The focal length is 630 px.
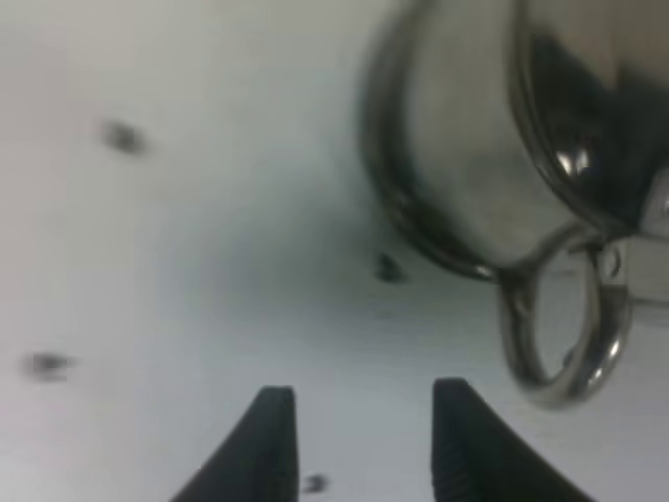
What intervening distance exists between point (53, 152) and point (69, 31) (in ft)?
0.12

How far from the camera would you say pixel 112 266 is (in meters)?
0.20

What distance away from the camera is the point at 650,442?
9.36 inches

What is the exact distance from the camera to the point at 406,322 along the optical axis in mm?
215

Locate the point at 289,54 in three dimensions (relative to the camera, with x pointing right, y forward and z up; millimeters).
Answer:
(-14, 204, 64)

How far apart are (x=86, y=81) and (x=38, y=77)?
1.4cm

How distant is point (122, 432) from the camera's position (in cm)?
20.1

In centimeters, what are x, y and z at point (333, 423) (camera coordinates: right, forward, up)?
(0.1, 21.4, -5.7)

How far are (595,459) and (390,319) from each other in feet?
0.31

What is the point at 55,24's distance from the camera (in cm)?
19.2

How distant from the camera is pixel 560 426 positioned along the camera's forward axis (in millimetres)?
230

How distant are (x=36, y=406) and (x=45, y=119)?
8.7 centimetres

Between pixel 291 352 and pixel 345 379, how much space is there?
0.02m

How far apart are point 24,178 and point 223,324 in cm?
7.4

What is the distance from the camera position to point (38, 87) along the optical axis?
0.19m

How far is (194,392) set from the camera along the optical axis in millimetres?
205

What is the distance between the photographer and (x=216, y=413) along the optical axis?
0.21 metres

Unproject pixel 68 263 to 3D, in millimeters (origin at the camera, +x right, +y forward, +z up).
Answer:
(-81, 195, -2)
